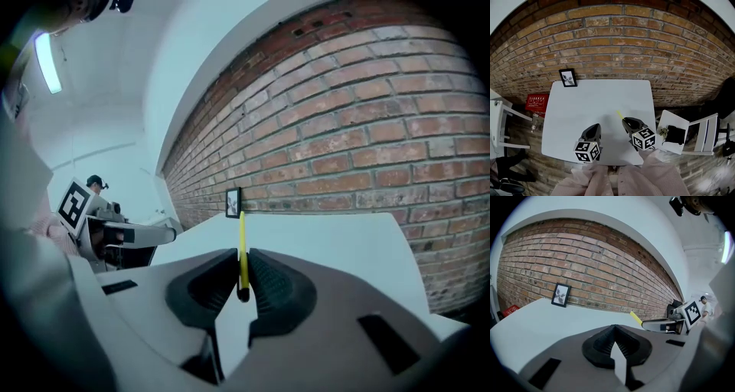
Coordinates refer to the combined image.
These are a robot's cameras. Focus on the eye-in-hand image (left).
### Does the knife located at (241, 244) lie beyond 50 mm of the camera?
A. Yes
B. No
A.

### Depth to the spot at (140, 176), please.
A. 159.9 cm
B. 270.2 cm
A.

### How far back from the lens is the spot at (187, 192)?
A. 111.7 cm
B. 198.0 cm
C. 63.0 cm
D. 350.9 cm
A.

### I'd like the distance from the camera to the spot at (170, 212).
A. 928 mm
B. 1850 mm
B.

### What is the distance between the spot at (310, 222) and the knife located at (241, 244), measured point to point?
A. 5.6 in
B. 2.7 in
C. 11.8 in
C.

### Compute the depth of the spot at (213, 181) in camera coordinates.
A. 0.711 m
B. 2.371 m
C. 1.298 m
A.

